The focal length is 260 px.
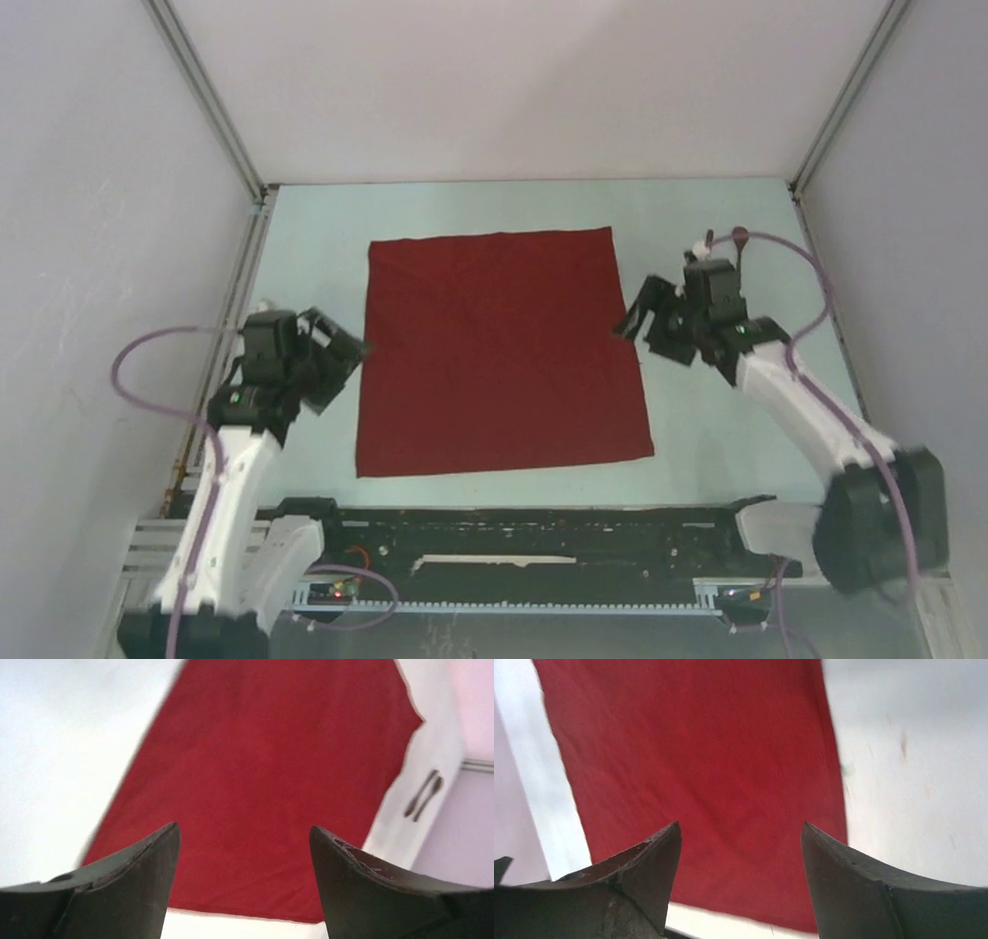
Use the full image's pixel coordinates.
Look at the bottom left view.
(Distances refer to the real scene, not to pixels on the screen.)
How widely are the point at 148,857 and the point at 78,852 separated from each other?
17.1 centimetres

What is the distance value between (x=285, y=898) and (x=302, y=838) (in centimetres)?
10.9

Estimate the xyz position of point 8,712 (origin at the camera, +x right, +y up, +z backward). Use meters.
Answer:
(-0.168, 0.061, -0.180)

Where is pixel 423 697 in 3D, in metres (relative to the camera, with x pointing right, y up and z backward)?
(0.368, 0.211, -0.532)

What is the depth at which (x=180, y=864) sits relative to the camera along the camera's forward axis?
0.295 meters

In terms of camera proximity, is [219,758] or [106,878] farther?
[219,758]

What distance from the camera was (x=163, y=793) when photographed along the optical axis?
26.0 cm

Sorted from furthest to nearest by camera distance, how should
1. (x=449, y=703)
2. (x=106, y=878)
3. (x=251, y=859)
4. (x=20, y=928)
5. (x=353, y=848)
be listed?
(x=449, y=703), (x=251, y=859), (x=353, y=848), (x=106, y=878), (x=20, y=928)

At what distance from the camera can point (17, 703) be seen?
0.181 m

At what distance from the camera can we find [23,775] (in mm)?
193

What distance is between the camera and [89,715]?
8.16 inches

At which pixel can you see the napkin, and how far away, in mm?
[273, 775], 342 mm

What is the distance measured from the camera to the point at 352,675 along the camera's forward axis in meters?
0.384

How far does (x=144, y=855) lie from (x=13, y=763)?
0.167 meters

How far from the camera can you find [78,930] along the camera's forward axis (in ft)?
0.203

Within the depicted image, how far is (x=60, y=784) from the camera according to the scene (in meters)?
0.208

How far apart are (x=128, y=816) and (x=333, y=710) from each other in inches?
12.29

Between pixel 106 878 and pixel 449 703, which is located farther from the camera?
pixel 449 703
